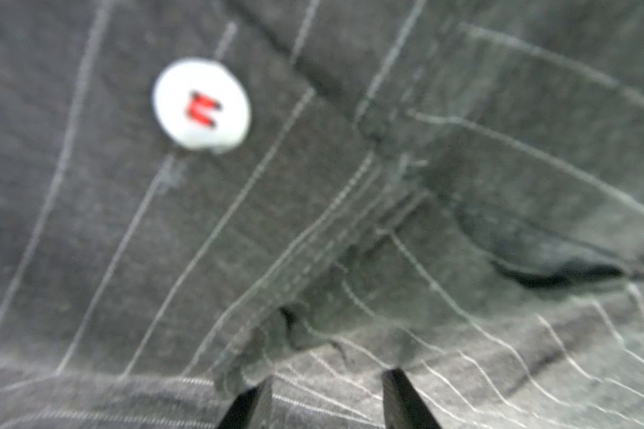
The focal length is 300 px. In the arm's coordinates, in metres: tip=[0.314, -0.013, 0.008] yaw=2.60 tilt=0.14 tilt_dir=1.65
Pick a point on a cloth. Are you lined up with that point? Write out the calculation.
Cloth: pixel (474, 213)
Going straight down, the gripper lands at: (323, 371)
Offset right in the image: about 0.034 m
Offset up in the image: about 0.056 m
Image right, in the arm's axes = (cos(yaw), sin(yaw)) = (cos(2.60), sin(2.60)) = (-0.857, 0.516)
Image up, in the arm's axes = (-sin(yaw), cos(yaw)) = (-0.516, -0.857)
Move = offset right * image right + offset up * image up = 0.034 * (-0.857, 0.516) + 0.056 * (-0.516, -0.857) = (-0.058, -0.030) m
Goal = tip + move = (0.314, -0.013) + (-0.058, -0.030) = (0.256, -0.043) m
Distance to move = sqrt((-0.058)^2 + (-0.030)^2) = 0.065 m
Lined up (within 0.02 m)? 0.065 >= 0.02, so no
